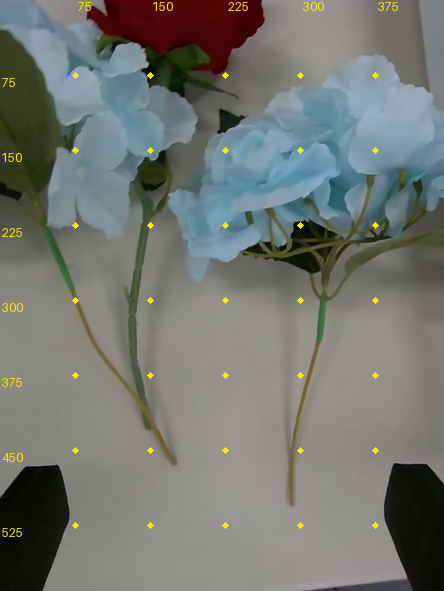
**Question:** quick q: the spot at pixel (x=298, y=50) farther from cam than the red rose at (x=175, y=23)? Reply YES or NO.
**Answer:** YES

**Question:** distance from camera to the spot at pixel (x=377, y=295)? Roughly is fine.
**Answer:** About 25 centimeters from the camera.

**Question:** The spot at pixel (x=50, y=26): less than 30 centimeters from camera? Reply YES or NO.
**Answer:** YES

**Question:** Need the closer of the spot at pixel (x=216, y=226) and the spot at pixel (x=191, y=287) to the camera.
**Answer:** Pretty sure it's the spot at pixel (x=216, y=226).

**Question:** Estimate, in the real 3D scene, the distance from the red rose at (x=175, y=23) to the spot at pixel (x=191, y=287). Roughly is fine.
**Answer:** Best guess: 15 centimeters.

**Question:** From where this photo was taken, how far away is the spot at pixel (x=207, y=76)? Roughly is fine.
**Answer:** The depth is 23 centimeters.

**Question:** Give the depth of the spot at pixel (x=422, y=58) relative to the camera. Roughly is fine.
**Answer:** It's about 22 centimeters away.

